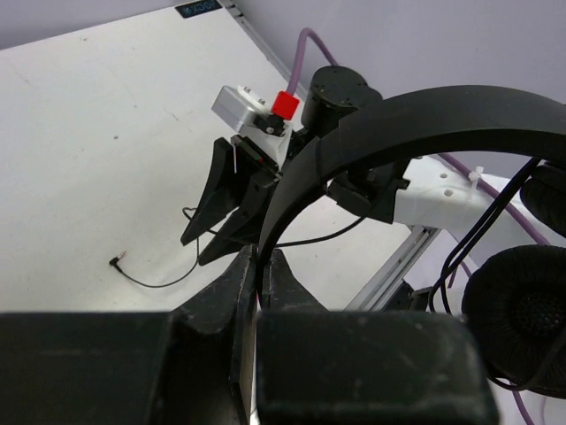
thin curved headband (x, y) = (416, 111)
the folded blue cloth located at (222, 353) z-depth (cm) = Not visible.
